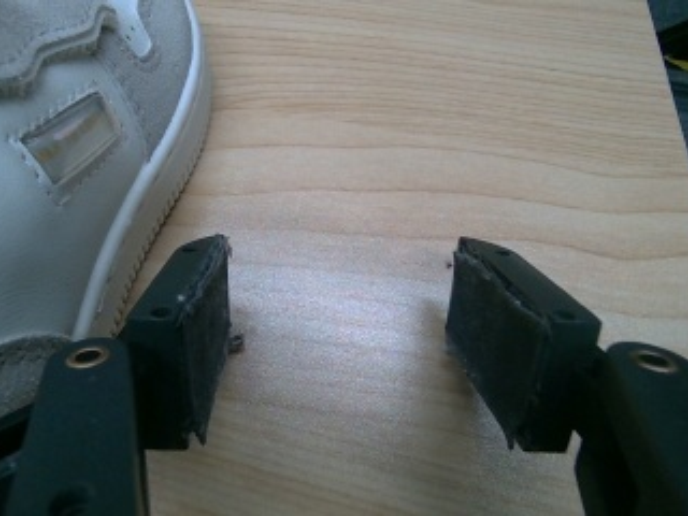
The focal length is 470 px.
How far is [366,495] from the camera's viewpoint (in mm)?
92

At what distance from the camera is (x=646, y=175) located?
140 millimetres

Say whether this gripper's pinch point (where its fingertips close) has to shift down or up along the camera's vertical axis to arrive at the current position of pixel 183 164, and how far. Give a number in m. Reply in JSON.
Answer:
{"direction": "up", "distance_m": 0.030}

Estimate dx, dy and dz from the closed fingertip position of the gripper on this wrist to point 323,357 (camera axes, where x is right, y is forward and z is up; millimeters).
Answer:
(-3, -8, -16)

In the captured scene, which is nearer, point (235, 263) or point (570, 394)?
point (570, 394)

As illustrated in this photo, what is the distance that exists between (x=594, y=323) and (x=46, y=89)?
0.092 m

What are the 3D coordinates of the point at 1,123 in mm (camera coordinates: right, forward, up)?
(-51, 65, 20)

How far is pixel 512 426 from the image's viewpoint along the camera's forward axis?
0.074 metres

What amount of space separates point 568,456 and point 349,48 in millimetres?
134

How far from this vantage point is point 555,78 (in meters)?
0.158

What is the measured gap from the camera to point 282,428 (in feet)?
0.317

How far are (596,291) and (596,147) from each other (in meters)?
0.049

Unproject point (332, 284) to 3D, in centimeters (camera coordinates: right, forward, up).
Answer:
(-0.3, 11.4, -0.7)

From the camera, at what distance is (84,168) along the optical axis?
80 millimetres

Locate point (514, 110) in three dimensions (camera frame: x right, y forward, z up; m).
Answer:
(0.052, 0.149, 0.046)

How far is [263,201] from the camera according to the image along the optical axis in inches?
4.89

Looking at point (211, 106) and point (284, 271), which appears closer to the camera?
point (284, 271)

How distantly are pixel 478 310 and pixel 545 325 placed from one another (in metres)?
0.019

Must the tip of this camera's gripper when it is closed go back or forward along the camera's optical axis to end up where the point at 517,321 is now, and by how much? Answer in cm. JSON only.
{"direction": "back", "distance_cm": 3.9}

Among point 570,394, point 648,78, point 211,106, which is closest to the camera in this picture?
point 570,394

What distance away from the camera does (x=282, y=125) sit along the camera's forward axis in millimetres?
138

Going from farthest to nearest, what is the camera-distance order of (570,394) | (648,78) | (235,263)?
(648,78), (235,263), (570,394)

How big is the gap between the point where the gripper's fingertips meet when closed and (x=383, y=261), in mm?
14

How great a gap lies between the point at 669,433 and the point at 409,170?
0.305ft

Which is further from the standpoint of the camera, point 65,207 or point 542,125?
point 542,125

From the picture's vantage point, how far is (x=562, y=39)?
169mm
